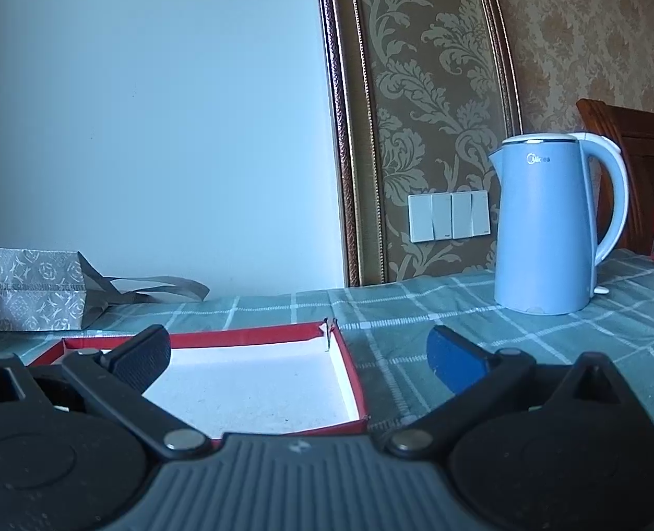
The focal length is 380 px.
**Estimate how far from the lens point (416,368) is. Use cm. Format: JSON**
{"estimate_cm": 37.0}

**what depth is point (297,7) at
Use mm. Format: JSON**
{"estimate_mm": 697}

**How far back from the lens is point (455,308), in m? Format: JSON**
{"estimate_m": 0.514}

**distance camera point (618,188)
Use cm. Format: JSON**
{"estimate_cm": 40.8}

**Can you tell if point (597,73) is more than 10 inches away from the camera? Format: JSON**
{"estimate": true}

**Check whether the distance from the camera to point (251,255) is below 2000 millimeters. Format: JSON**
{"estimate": true}

